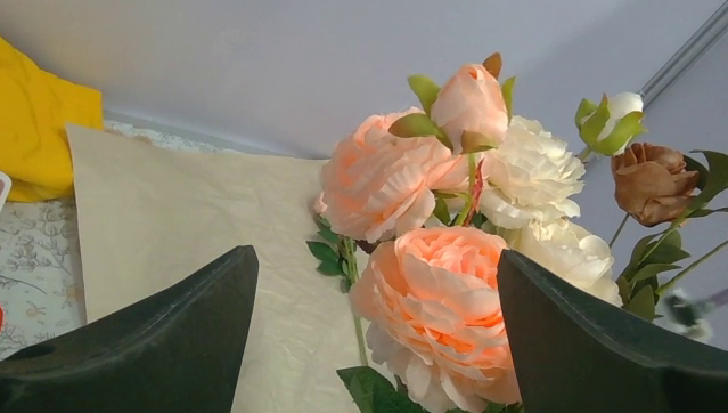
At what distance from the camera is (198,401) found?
106 mm

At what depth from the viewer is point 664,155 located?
23.6 cm

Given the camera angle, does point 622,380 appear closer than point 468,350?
Yes

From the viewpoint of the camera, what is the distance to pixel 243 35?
0.725 metres

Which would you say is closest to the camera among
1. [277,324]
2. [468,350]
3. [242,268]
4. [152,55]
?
[242,268]

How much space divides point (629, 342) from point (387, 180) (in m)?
0.118

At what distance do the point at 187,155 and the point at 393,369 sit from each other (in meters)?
0.661

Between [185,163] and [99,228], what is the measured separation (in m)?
0.196

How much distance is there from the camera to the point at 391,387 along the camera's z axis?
23.0 centimetres

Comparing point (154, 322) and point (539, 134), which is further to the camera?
point (539, 134)

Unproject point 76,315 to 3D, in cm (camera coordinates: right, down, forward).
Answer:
(-30.0, 11.4, 52.6)

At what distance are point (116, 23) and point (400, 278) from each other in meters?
0.662

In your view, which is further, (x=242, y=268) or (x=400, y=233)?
(x=400, y=233)

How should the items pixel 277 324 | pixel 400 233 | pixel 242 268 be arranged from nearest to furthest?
1. pixel 242 268
2. pixel 400 233
3. pixel 277 324

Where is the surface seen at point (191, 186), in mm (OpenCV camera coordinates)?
(-247, -29, 716)

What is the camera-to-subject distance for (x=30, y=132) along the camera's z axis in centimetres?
59.8

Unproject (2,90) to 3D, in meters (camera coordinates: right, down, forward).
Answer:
(-0.433, -0.139, 0.599)

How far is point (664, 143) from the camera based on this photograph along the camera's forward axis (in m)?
0.935

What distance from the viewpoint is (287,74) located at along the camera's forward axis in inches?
31.03

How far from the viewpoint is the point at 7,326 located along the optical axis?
488mm

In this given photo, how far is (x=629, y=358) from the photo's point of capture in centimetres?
6.9

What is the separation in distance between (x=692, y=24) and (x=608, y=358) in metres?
1.061
